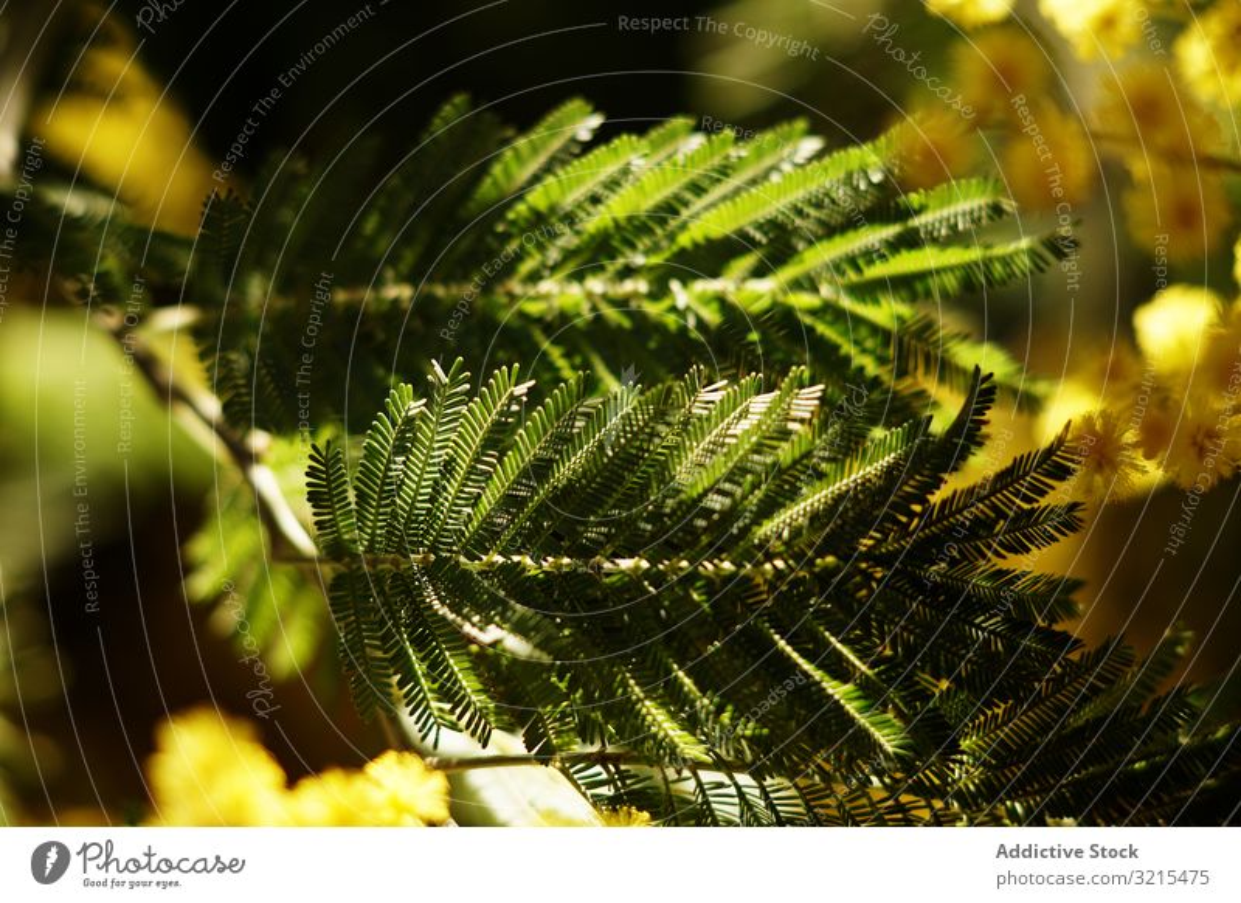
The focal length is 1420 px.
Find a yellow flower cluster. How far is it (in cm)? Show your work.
Location: (259, 788)
Edge pixels: (148, 767), (445, 804)
Size in pixels = sqrt((445 - 148)**2 + (804 - 767)**2) = 299 px
True size ~ 2.4 cm
Distance from the camera = focal length * true size / size in pixels = 1420 * 2.4 / 299 = 11.4 cm
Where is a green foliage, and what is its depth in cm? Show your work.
Location: (590, 259)
Edge pixels: (186, 284), (1061, 247)
Size in pixels = sqrt((1061 - 186)**2 + (284 - 247)**2) = 876 px
True size ~ 7.2 cm
Distance from the camera = focal length * true size / size in pixels = 1420 * 7.2 / 876 = 11.7 cm
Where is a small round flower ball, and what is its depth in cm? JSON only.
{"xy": [1049, 160], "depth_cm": 12.2}
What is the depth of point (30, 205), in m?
0.11
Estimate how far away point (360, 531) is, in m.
0.09
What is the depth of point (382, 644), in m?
0.09
